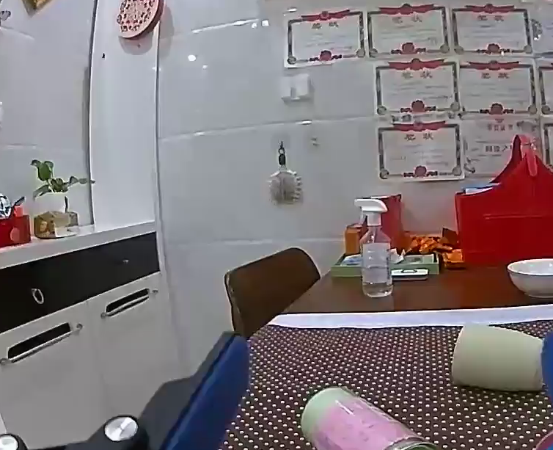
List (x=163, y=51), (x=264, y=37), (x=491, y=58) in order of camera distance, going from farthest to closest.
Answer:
(x=163, y=51)
(x=264, y=37)
(x=491, y=58)

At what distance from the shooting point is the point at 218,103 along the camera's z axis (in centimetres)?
158.7

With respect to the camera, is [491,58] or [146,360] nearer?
[491,58]

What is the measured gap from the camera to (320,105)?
146.9 cm

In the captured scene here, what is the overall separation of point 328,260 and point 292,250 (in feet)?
0.909

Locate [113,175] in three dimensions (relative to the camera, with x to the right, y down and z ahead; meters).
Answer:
(-0.666, -0.188, 1.734)

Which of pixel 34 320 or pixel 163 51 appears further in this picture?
pixel 163 51

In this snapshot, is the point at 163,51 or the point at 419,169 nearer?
the point at 419,169

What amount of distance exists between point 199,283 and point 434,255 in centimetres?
87.3

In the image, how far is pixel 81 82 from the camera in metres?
1.696

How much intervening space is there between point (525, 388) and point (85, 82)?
1.859 metres

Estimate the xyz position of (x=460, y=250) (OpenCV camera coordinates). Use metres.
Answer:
(0.526, 0.076, 1.226)

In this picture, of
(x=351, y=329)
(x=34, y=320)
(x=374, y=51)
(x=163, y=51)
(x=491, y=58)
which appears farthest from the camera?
(x=163, y=51)

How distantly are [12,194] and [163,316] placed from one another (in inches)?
28.14

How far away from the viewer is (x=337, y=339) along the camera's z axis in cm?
71.7

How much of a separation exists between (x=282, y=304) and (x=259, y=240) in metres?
0.516

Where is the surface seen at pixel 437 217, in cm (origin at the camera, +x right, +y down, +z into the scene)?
(51.2, -2.3, 138.1)

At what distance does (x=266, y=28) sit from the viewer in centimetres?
150.4

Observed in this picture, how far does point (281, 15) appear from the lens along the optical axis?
4.858 feet

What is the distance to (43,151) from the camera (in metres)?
1.511

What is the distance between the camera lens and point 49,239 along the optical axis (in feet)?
4.032

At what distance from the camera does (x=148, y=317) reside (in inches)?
61.94

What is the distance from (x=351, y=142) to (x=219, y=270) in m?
0.658
